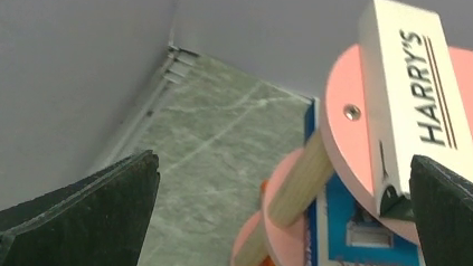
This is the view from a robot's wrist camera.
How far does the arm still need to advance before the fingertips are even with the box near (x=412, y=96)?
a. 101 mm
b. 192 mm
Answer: a.
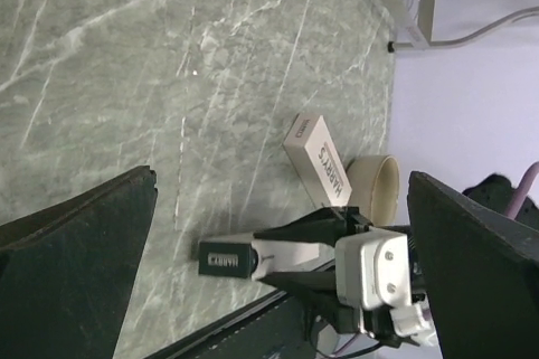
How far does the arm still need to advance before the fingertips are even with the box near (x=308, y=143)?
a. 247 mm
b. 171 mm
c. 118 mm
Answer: a.
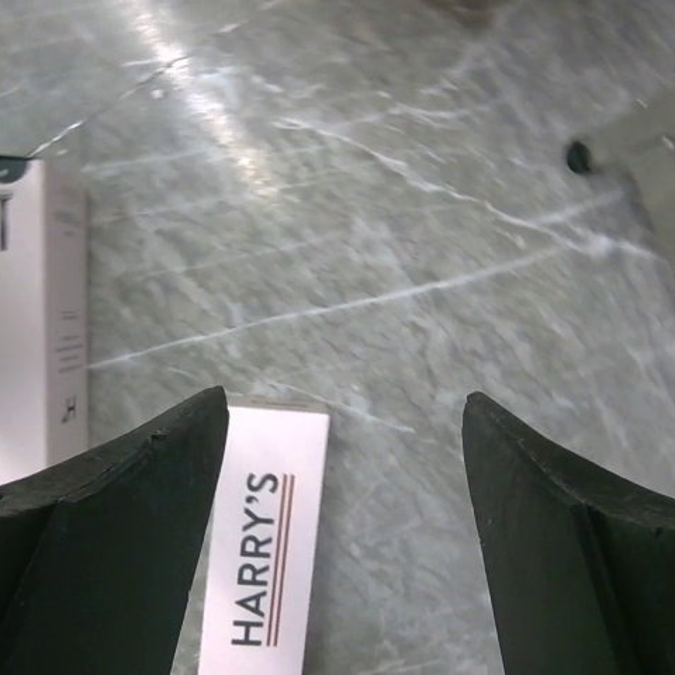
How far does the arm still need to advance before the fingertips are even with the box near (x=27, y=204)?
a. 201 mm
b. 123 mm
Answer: b.
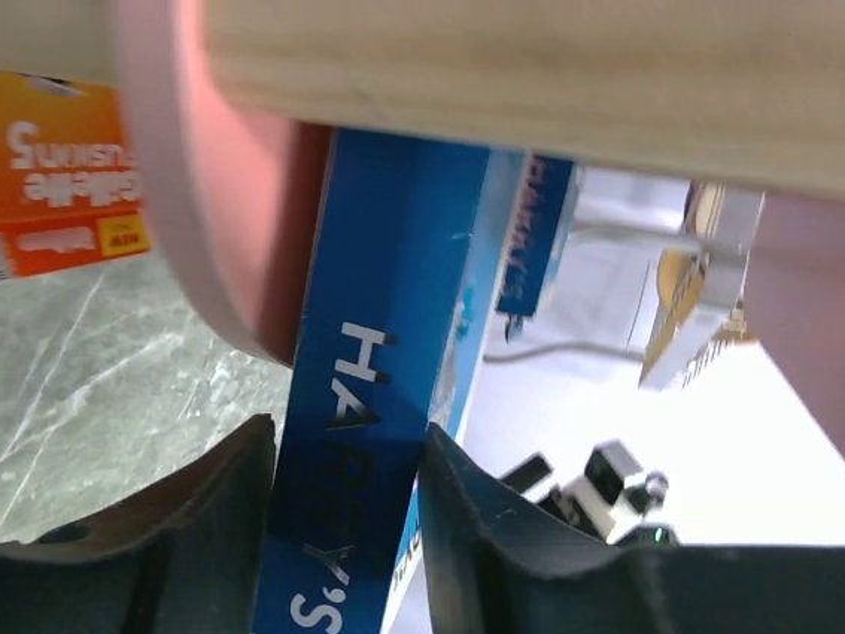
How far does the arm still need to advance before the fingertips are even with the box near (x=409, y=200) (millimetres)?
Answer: 22 mm
